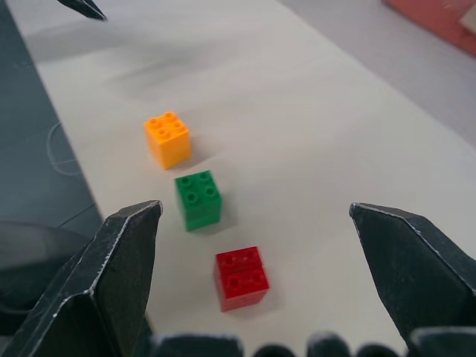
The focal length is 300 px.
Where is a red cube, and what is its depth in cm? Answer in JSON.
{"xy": [241, 277], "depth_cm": 19.7}
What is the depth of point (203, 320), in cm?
20.5
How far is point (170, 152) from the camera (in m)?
0.269
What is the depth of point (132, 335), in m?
0.069
